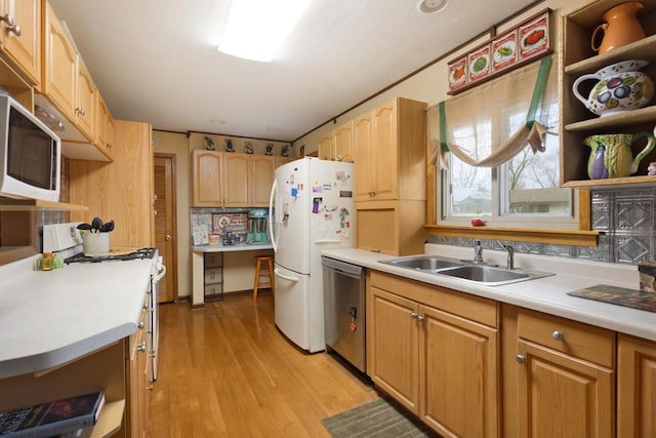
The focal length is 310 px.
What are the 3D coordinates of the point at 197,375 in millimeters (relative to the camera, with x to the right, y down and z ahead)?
(-974, 1169, 2299)

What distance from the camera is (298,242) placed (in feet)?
8.83

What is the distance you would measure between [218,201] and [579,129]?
3884 millimetres

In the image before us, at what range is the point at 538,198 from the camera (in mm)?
1817

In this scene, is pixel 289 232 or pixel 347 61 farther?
pixel 289 232

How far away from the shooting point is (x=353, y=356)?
227 cm

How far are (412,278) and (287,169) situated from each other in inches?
65.2

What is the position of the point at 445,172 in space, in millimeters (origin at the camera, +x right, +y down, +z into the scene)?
(905, -356, 2379)

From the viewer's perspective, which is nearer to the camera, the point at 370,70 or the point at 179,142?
the point at 370,70

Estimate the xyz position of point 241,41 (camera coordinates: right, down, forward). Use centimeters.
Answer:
(-58, -119, 207)

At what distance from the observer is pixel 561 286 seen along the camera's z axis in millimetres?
1327

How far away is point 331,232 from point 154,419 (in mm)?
1754

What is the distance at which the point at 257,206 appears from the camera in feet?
14.8

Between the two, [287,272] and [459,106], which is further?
[287,272]

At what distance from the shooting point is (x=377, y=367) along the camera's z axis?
6.61 feet

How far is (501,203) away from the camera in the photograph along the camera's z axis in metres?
2.02

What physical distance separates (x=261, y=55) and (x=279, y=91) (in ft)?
2.32

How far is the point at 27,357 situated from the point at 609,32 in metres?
2.16

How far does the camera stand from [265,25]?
190cm

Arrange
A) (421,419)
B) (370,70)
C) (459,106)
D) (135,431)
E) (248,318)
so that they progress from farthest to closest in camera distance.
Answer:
(248,318) > (370,70) > (459,106) > (421,419) > (135,431)

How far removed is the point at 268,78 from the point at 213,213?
2.41m

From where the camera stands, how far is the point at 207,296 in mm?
4348

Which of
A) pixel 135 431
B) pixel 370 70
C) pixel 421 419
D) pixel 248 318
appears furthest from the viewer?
pixel 248 318
